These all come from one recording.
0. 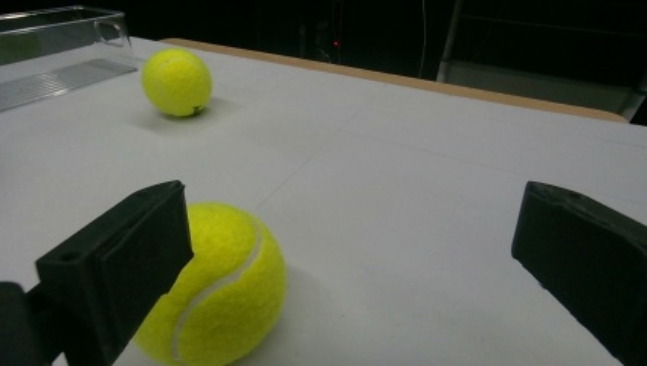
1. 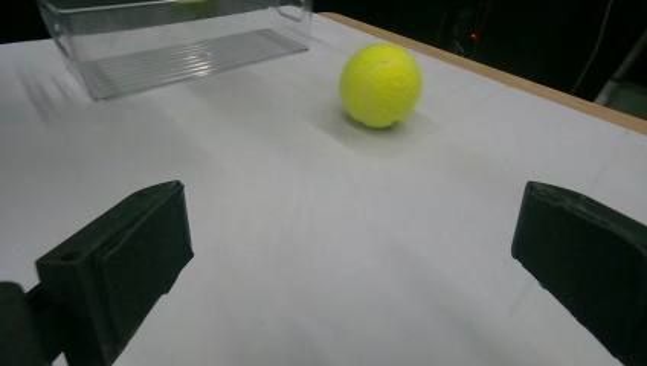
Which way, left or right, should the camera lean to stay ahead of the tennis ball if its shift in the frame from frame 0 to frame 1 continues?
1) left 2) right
2)
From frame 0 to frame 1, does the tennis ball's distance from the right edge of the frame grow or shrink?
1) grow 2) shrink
2)
